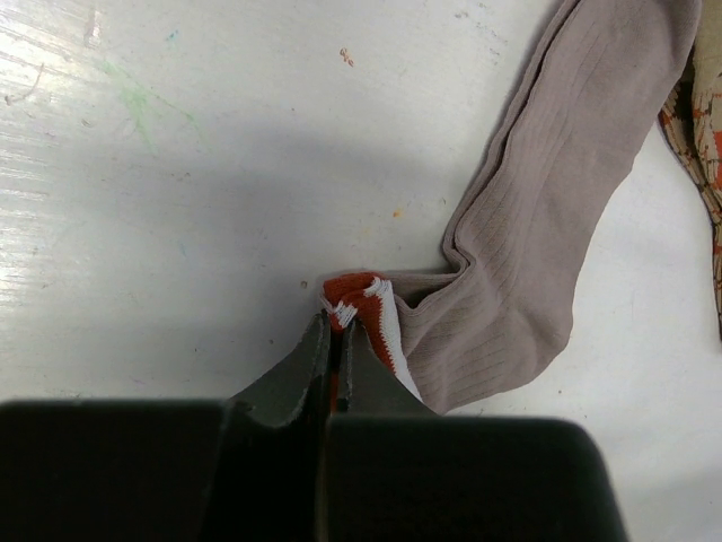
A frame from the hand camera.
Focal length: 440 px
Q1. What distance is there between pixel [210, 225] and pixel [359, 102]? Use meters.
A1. 0.063 m

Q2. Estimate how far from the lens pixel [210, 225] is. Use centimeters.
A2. 13.5 cm

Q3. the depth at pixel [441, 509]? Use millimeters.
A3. 30 mm

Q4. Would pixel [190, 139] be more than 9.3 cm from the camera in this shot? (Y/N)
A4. Y

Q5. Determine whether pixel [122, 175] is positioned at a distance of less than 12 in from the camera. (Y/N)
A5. Y

